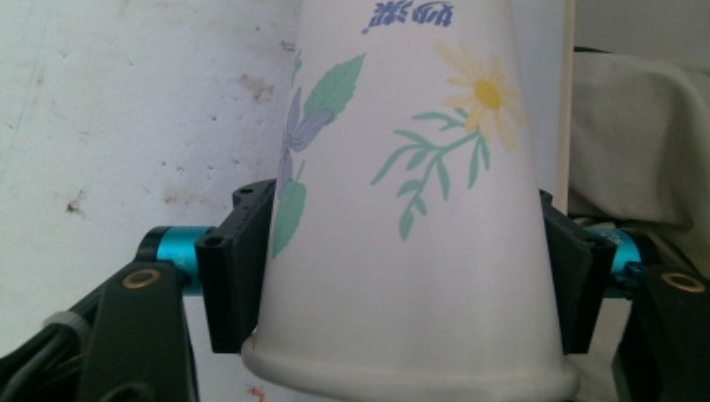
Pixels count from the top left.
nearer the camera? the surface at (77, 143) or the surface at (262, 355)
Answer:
the surface at (262, 355)
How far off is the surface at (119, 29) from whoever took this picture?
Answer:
0.206 metres
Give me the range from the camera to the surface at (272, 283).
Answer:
0.070 metres
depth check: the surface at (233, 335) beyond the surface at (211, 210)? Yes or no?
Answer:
no
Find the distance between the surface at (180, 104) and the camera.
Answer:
0.202 metres
